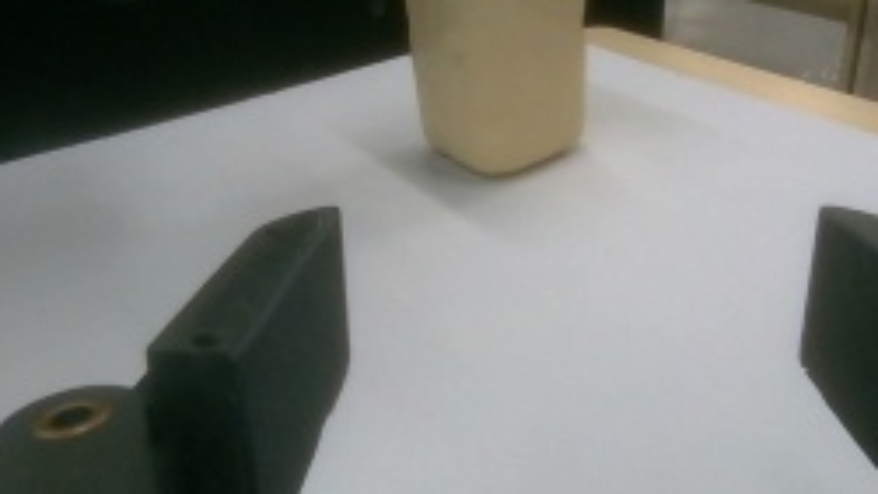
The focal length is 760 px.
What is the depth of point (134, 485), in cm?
5.7
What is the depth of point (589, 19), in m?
1.395
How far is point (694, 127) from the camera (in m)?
0.494
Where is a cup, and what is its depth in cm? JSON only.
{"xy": [494, 5], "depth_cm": 39.2}
